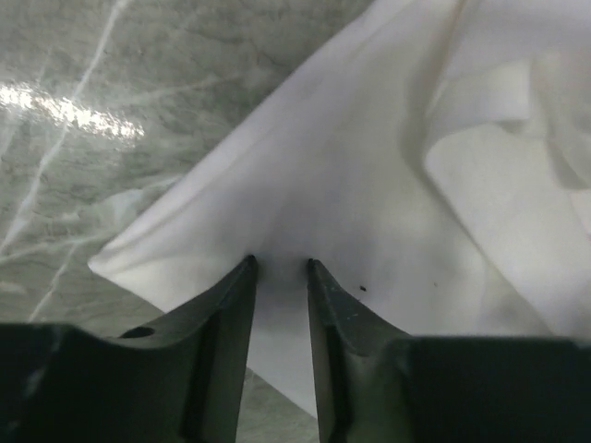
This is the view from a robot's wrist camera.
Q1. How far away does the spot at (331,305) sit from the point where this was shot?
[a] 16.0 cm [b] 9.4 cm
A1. b

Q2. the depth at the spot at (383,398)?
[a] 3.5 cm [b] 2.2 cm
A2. a

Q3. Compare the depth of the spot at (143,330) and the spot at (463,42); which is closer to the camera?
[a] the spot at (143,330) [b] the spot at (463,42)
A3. a

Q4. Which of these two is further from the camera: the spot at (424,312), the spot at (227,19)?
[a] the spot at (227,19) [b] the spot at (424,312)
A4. b

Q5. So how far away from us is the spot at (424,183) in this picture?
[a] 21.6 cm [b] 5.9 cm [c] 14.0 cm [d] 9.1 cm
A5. c

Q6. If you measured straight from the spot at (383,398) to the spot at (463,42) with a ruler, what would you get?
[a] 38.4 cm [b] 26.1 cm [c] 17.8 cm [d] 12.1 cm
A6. d

